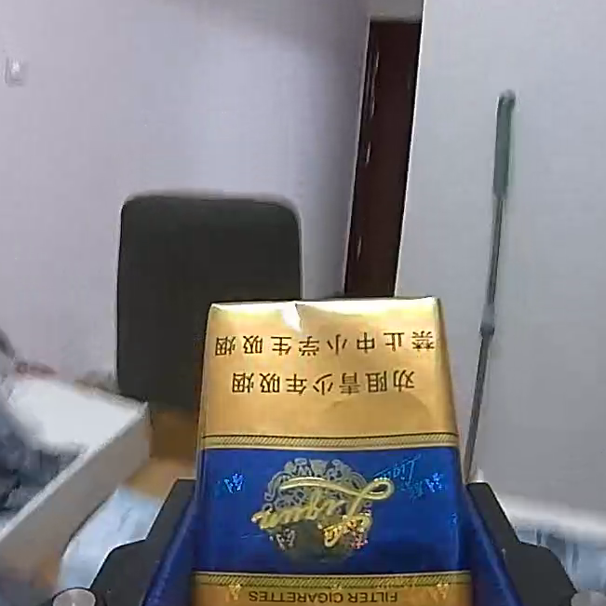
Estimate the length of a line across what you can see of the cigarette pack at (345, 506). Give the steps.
True size ≈ 5.2 cm
Opposite edges: (195, 508), (465, 506)
Apparent size = sqrt((465 - 195)^2 + (508 - 506)^2) = 270 px
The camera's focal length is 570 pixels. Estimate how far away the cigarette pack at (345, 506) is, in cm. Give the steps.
Depth = focal length * true size / apparent size = 570 * 5.2 / 270 = 11.0 cm
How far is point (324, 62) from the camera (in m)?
3.387
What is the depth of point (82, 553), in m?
0.263
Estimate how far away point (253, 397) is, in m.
0.115
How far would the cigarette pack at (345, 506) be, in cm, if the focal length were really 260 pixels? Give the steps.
Depth = focal length * true size / apparent size = 260 * 5.2 / 270 = 5.0 cm
